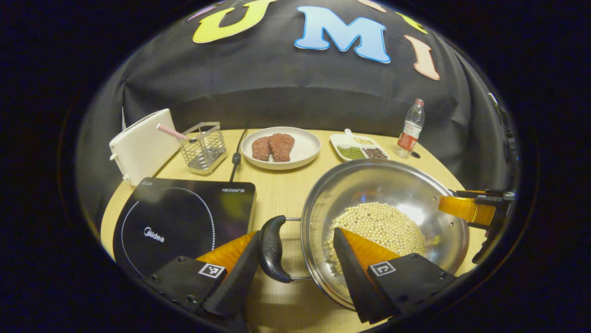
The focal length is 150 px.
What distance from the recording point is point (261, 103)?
47.9 cm

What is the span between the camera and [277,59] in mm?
368

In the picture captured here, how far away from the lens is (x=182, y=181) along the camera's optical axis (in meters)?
0.209

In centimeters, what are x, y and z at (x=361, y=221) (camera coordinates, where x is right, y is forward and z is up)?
(10.8, 21.2, -9.8)

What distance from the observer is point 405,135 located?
0.376 m

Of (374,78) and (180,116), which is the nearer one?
(374,78)

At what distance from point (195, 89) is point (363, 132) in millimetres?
716

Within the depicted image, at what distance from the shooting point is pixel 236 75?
393 mm

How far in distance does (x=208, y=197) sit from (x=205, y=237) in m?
0.072

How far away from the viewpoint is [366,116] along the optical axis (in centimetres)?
50.3

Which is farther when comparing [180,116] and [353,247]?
[180,116]

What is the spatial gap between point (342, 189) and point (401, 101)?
55.8 centimetres

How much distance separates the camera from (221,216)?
16.8 centimetres

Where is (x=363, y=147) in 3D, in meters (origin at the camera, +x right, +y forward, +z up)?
(0.211, 0.425, 0.076)

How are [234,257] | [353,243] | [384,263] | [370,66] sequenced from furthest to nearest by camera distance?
[370,66] → [353,243] → [234,257] → [384,263]

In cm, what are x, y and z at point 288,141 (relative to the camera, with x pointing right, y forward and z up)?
(-2.0, 43.3, 9.4)

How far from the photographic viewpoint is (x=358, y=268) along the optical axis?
0.240 ft

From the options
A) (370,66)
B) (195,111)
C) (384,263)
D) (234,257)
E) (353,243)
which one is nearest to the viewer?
(384,263)

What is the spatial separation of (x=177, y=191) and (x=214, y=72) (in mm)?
491

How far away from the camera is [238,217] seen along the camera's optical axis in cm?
17.2

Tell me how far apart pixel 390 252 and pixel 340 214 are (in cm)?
14.5

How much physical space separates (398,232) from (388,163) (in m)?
0.143

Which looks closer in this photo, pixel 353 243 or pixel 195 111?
pixel 353 243
